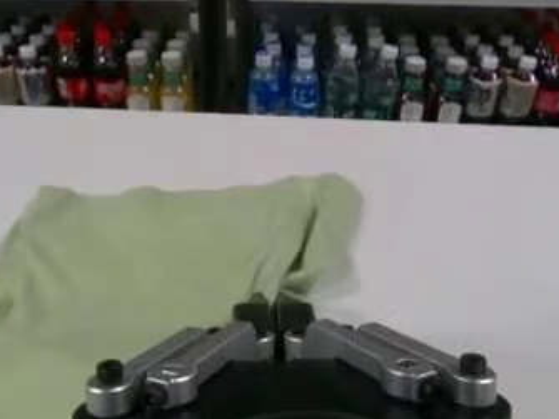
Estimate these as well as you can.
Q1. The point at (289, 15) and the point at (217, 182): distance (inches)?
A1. about 40.4 inches

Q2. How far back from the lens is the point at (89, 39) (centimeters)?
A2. about 111.3 centimeters

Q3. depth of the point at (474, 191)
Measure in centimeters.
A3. about 30.7 centimeters

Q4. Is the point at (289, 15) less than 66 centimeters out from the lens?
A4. no

